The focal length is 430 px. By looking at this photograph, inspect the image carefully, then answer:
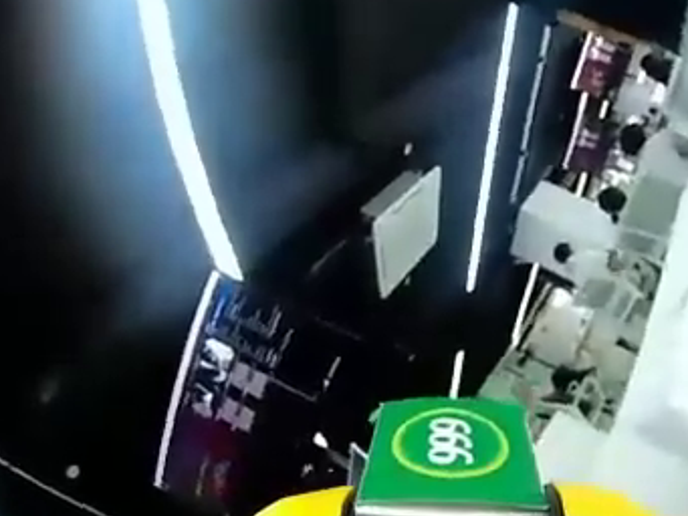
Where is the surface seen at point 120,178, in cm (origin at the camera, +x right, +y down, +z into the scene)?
(-116.2, -41.9, 194.8)

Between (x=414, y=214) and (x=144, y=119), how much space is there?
2.41 metres

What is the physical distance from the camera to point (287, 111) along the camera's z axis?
256.5 cm

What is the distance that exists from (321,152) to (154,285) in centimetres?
140.0

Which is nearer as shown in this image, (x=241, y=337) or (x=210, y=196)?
(x=241, y=337)

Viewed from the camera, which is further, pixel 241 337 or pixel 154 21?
pixel 154 21

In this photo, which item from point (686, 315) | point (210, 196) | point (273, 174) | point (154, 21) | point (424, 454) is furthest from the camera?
point (273, 174)

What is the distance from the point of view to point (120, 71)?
1.70m

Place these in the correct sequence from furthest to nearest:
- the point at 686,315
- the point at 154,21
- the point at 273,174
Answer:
the point at 273,174
the point at 154,21
the point at 686,315

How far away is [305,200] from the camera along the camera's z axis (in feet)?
9.79

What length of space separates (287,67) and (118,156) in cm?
112.4

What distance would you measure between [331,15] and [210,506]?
2630 mm

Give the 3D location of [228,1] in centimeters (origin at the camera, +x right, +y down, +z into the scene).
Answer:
(-69.0, -136.9, 194.5)

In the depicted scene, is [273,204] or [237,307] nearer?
[237,307]

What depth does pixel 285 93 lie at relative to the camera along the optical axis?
2492 millimetres

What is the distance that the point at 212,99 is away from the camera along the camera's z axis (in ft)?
7.15

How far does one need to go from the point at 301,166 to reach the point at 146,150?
1.12 metres

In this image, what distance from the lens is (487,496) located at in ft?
0.27

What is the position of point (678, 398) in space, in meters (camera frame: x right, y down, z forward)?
(0.174, 0.073, 0.165)

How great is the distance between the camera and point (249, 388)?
879 millimetres

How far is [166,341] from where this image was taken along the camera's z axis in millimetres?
2505

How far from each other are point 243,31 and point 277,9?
253 millimetres

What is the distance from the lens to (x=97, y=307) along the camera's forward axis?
6.918 feet
